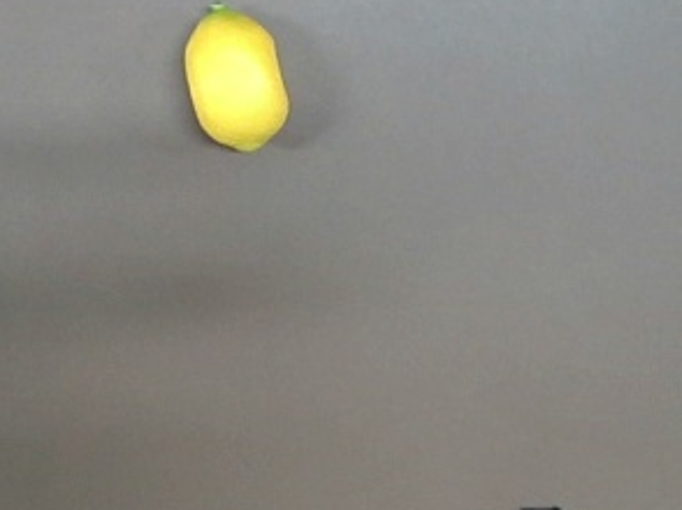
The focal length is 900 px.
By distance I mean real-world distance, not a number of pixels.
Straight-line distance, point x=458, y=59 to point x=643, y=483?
approximately 335 millimetres
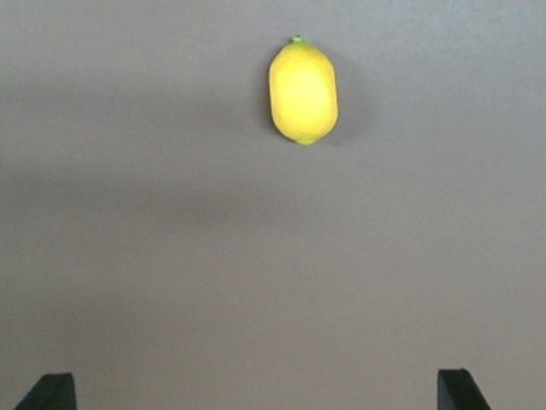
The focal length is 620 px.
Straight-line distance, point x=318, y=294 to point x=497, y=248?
approximately 178 millimetres
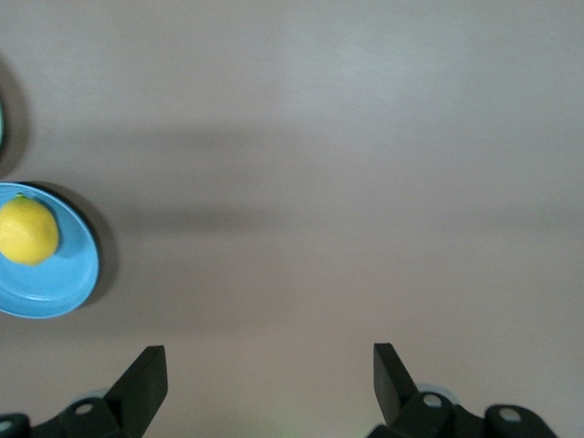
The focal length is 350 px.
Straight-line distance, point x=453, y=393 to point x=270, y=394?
approximately 301 millimetres
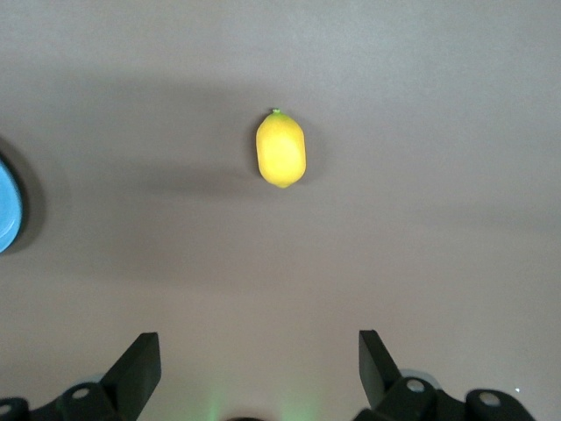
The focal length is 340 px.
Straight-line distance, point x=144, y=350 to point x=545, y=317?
approximately 636 millimetres
